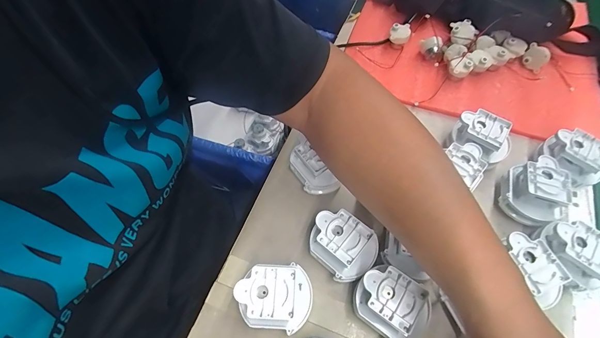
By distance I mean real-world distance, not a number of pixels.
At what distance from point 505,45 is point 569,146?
0.207m

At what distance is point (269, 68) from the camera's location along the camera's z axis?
250mm

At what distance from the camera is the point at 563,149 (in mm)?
370

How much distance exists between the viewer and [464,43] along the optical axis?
1.569ft

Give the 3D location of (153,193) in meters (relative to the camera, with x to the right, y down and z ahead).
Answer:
(-0.117, 0.019, 0.248)

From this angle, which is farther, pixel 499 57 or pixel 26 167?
pixel 499 57

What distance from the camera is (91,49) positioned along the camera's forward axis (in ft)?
0.584

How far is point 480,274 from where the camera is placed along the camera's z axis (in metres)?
0.199

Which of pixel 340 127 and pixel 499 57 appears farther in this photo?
pixel 499 57

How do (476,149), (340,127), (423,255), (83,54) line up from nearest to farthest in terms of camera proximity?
(83,54)
(423,255)
(340,127)
(476,149)

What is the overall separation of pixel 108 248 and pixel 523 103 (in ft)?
1.818

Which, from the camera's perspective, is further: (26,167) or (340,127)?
(340,127)

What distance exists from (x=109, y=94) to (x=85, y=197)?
6.6 centimetres

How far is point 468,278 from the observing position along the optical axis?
7.93 inches

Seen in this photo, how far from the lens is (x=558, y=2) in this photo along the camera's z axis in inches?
19.90

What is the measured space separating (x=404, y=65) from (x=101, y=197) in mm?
464

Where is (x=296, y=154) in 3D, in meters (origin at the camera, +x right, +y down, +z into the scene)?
(-0.004, -0.017, 0.365)

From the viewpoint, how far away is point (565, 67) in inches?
18.75

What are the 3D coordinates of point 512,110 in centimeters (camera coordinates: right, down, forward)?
(32.0, -8.8, 46.4)

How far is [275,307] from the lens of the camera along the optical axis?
0.905 feet

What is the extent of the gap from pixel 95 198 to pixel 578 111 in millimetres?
626

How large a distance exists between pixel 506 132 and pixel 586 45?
0.912 ft

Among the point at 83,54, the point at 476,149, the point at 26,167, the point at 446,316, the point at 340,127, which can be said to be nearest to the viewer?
the point at 26,167
